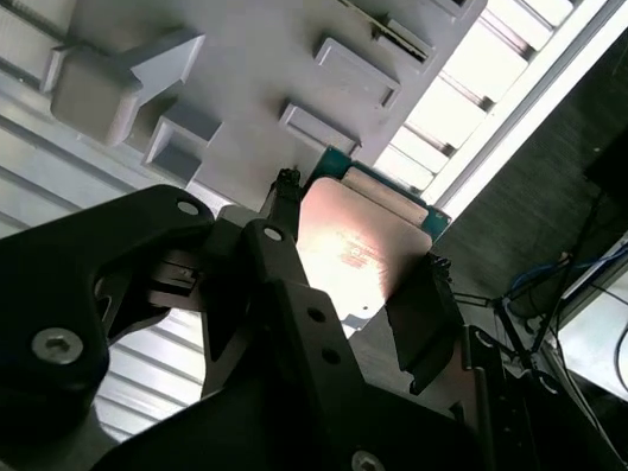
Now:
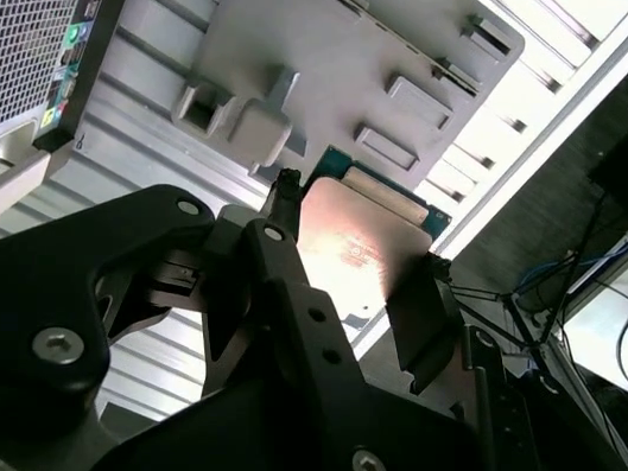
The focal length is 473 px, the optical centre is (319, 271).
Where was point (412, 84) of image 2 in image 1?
[345, 48]
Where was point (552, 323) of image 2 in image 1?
[545, 330]
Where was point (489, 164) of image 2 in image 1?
[451, 151]
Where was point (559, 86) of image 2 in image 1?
[534, 52]
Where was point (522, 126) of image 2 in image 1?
[490, 104]
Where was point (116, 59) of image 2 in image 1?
out of view
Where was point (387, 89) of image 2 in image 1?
[315, 55]
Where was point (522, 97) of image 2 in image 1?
[489, 67]
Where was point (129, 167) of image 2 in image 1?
[13, 157]
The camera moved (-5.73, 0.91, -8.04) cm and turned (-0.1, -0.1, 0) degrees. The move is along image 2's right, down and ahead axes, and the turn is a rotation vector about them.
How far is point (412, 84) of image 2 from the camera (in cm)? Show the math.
In image 1: (345, 48)
Lens distortion: small
Corrected for the turn = (345, 48) rotated by (0.1, 0.1, 0) degrees = (346, 47)
Disparity in x = 346 - 412 = -66 px
Pixels from centre = 346 - 319 = 27 px
Depth = (focal length * move right - pixels from centre * move ahead) / disparity = (473 * (-5.73) - 27 * (-8.04)) / (-66) = (-2710.29 - (-217.08)) / (-66) = -2493.21 / (-66) = 37.8 cm
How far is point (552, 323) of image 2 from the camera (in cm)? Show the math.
In image 1: (545, 330)
Lens distortion: small
Corrected for the turn = (545, 330) rotated by (0.1, 0.1, 0) degrees = (546, 329)
Disparity in x = 546 - 552 = -6 px, too small to triangulate
Depth by eye: about 120.7 cm
